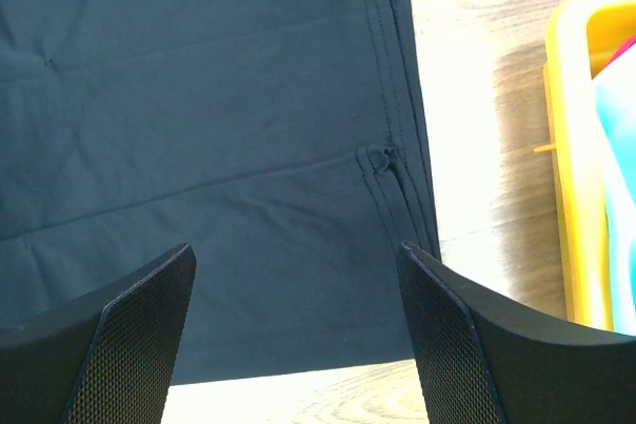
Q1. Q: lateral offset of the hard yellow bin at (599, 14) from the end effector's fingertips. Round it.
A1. right: 12 centimetres

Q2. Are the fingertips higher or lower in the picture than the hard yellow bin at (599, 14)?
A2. lower

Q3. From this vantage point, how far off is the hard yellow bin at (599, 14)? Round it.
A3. 17 centimetres

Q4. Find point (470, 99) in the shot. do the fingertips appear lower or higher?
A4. lower

